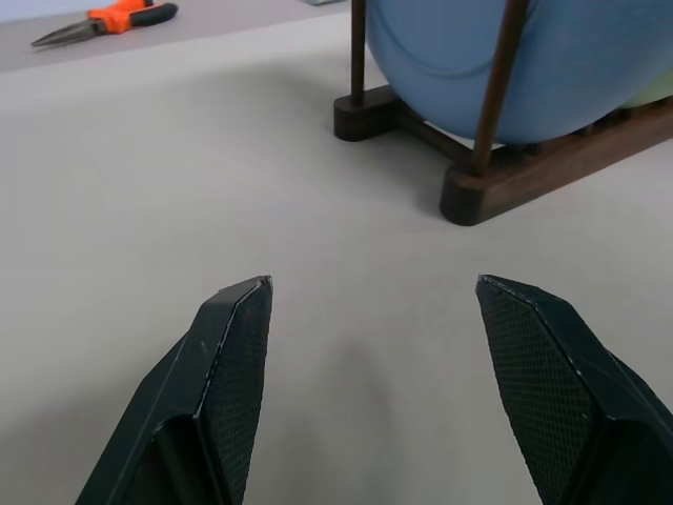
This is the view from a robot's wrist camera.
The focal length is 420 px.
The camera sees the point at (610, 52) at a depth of 5.6 inches.
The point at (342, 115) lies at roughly 9.4 inches from the camera.
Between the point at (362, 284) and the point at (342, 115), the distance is 4.9 inches.
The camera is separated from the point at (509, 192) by 7.3 inches.
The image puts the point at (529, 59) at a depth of 5.8 inches.
